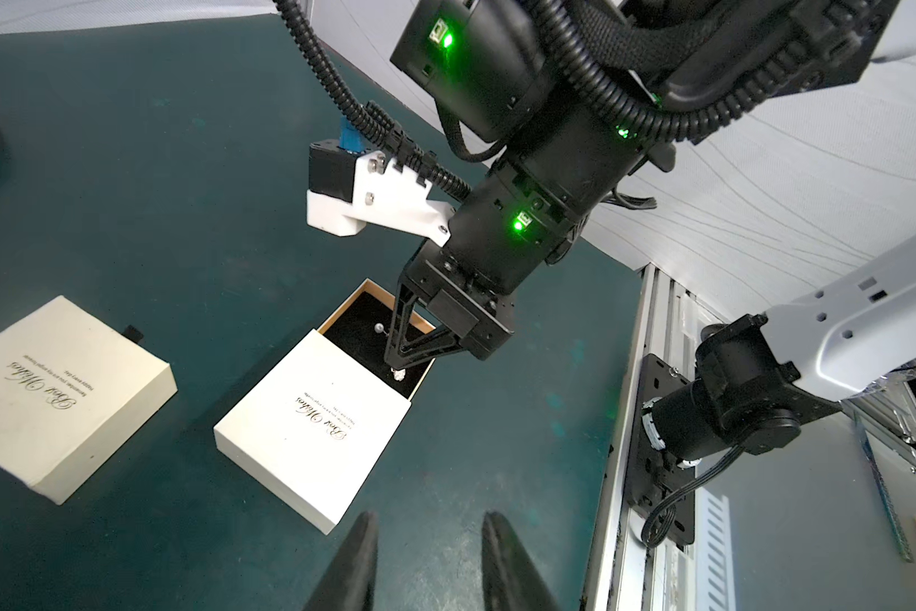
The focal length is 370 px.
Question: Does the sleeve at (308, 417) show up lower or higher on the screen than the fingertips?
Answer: higher

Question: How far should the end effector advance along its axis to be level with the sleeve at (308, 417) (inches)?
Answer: ~5.0 in

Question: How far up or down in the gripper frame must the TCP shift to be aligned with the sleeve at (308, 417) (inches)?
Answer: down by 2.8 in

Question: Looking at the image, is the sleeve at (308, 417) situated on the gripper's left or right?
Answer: left

